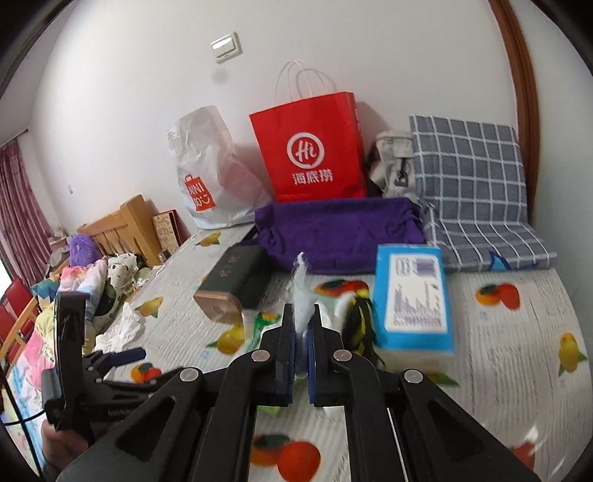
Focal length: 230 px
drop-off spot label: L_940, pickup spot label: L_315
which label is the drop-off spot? L_940
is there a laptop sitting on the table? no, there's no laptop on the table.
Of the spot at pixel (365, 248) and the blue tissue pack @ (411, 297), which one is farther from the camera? the spot at pixel (365, 248)
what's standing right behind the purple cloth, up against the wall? it's a red paper shopping bag with white writing and a round logo on it.
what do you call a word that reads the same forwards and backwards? it's called a palindrome.
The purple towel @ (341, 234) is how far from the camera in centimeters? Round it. approximately 45 centimeters
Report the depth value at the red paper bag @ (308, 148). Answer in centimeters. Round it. approximately 47 centimeters
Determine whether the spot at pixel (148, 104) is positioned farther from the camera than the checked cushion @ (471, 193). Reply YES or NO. YES
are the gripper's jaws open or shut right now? pretty much closed
